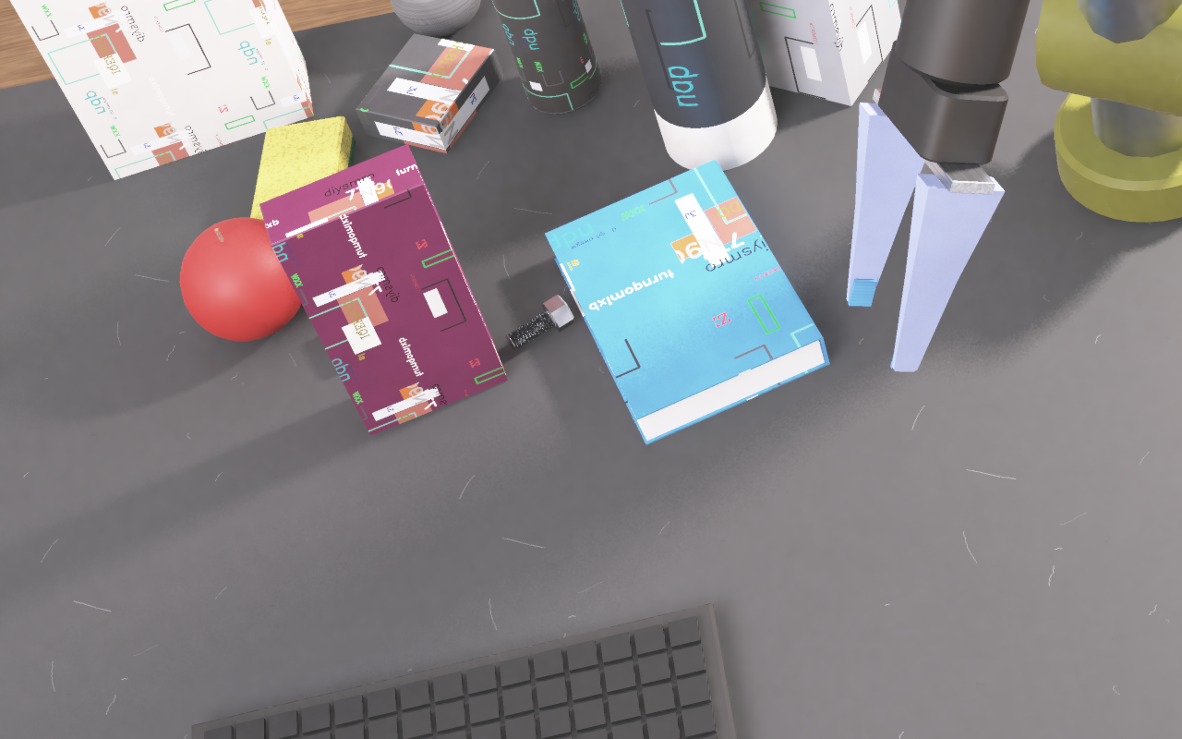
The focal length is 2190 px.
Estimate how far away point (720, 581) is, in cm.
121.6
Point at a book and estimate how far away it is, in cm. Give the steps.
Location: (685, 301)
Edge pixels: (597, 343), (773, 256)
Apparent size = √((773 − 597)² + (343 − 256)²) = 196 px
True size ≈ 12.0 cm
Depth = focal length × true size ÷ apparent size = 2190 × 12.0 ÷ 196 = 134.1 cm
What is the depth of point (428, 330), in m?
1.30
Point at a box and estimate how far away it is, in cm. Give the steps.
Location: (429, 92)
Edge pixels: (394, 140), (465, 44)
Apparent size = √((465 − 394)² + (140 − 44)²) = 119 px
True size ≈ 8.5 cm
Depth = focal length × true size ÷ apparent size = 2190 × 8.5 ÷ 119 = 156.4 cm
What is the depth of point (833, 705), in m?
1.15
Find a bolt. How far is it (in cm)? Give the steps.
Location: (543, 322)
Edge pixels: (510, 343), (568, 307)
Apparent size = √((568 − 510)² + (343 − 307)²) = 68 px
True size ≈ 4.2 cm
Depth = focal length × true size ÷ apparent size = 2190 × 4.2 ÷ 68 = 135.3 cm
